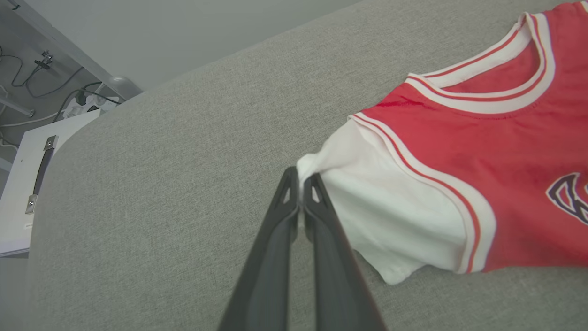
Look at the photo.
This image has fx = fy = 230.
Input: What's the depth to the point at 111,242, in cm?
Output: Approximately 21.1 centimeters.
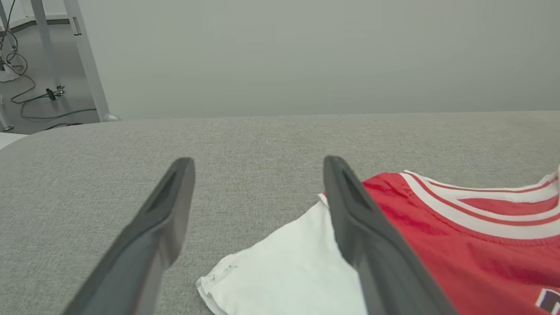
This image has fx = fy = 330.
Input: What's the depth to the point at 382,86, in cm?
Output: Approximately 66.4 centimeters.
